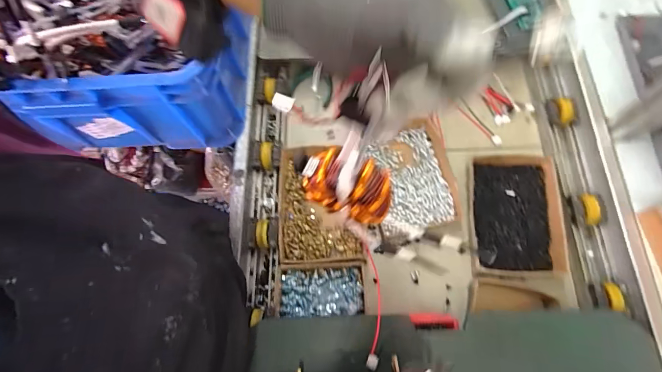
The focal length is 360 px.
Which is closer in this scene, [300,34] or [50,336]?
[50,336]

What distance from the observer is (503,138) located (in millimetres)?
718

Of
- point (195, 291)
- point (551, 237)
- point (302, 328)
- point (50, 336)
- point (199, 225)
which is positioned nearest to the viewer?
point (50, 336)

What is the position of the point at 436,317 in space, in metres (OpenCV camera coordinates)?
(0.160, 0.201, 0.544)

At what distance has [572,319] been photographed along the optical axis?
51.0cm

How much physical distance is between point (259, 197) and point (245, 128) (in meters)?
0.128

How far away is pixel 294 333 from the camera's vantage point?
53.8cm

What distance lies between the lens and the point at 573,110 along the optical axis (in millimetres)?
664

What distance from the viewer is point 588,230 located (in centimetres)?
61.7

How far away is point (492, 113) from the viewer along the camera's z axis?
0.732 metres

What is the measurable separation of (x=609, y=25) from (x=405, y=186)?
0.523m

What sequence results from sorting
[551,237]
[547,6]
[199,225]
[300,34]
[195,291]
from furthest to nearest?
1. [547,6]
2. [551,237]
3. [199,225]
4. [195,291]
5. [300,34]

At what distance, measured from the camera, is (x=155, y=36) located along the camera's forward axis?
60.9 cm

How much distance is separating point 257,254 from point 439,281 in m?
0.324

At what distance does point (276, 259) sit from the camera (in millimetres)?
623

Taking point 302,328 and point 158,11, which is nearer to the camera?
point 158,11

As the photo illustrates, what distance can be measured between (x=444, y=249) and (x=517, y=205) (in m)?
0.153

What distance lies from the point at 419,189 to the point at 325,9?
50.3 cm

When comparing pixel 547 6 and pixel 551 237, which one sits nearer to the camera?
pixel 551 237

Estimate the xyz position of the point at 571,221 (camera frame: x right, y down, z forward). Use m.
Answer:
(0.424, 0.064, 0.625)

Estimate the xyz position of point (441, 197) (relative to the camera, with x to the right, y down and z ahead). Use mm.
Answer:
(204, 22, 660)

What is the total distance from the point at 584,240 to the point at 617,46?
384 millimetres

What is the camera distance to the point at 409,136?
70.6 centimetres
